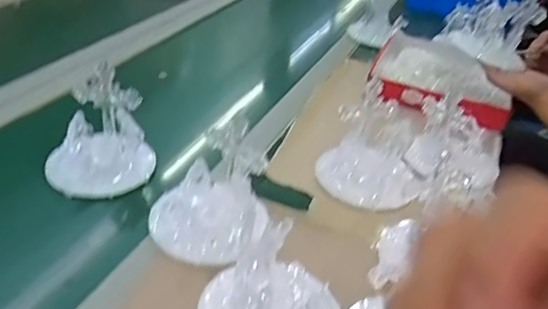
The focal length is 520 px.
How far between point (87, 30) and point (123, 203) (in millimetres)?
979

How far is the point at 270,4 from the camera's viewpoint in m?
1.651

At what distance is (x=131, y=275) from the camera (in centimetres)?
52.0

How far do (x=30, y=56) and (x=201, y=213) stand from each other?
114.0 centimetres

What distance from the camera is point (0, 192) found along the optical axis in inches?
24.74

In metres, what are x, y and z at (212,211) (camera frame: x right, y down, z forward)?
(-0.067, 0.062, 0.571)

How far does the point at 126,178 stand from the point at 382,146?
1.085 feet

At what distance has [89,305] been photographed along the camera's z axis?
0.489 m

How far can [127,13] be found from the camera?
4.955 ft

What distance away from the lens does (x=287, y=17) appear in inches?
68.16

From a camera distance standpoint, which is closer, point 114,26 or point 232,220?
point 232,220

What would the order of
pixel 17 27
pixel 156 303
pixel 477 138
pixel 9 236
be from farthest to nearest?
pixel 17 27, pixel 477 138, pixel 9 236, pixel 156 303

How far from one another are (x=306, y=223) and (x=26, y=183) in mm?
345

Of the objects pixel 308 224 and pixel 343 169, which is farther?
pixel 343 169

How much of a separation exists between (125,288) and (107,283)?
19 millimetres

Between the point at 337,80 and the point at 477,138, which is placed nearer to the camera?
the point at 477,138

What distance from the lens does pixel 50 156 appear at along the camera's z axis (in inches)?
25.66

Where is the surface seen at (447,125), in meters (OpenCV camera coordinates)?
(0.235, -0.039, 0.709)

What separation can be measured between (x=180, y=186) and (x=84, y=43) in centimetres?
108.9

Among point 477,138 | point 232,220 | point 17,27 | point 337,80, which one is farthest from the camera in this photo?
point 17,27

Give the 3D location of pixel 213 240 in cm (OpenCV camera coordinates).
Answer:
(-6.4, 9.0, 55.2)

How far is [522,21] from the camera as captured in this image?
2.719 ft

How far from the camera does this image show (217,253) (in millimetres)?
541
